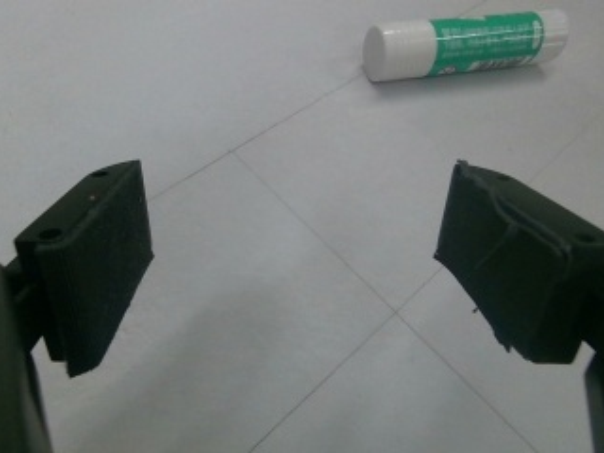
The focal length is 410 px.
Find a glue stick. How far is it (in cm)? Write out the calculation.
Pixel: (442, 46)
Edges: (363, 53), (567, 35)
Size in the image = sqrt((567 - 363)**2 + (53 - 35)**2) = 205 px
Real size ~ 9.8 cm
Depth = focal length * real size / size in the image = 410 * 9.8 / 205 = 19.6 cm
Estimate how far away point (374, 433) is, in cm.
12.3
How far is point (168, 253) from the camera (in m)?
0.149
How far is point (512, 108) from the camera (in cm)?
20.0
